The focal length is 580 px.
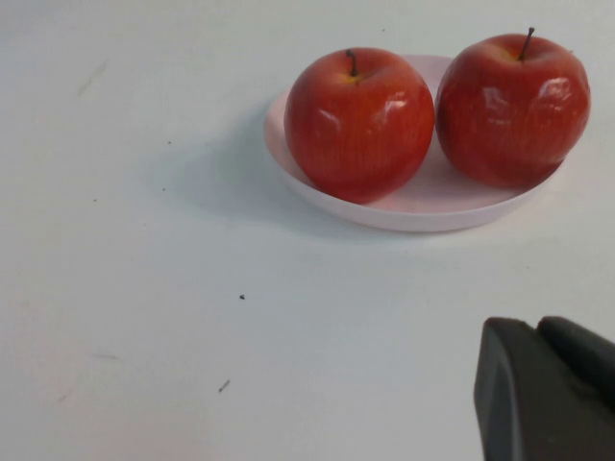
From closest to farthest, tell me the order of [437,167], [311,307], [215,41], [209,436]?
[209,436] < [311,307] < [437,167] < [215,41]

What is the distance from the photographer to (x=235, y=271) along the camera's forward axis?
0.988ft

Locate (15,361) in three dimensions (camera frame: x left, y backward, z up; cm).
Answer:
(13.2, -26.8, -5.7)

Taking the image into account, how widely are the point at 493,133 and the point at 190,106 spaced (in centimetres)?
23.3

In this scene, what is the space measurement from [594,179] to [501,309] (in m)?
0.12

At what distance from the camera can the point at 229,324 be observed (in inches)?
10.84

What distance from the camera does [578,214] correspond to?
31.5 centimetres

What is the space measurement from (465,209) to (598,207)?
0.07 metres

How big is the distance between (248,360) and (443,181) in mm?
161

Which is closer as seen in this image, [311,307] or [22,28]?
[311,307]

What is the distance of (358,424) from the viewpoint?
9.15 inches

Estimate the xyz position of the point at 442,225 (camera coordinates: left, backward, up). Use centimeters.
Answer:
(-7.3, -30.5, 0.7)

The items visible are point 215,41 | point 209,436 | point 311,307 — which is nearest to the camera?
point 209,436

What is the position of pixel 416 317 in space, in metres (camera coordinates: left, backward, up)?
(-0.052, -0.270, -0.037)

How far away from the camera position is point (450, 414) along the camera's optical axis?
0.23 metres

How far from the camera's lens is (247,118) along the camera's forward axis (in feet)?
1.35

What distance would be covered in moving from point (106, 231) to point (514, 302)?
222 millimetres

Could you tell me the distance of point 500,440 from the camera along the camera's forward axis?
0.10m

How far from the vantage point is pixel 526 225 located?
312mm

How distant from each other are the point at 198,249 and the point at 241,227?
2.8cm

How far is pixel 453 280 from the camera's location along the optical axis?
0.29 meters

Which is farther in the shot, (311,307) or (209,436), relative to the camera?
(311,307)

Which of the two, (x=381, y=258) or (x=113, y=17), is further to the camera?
(x=113, y=17)
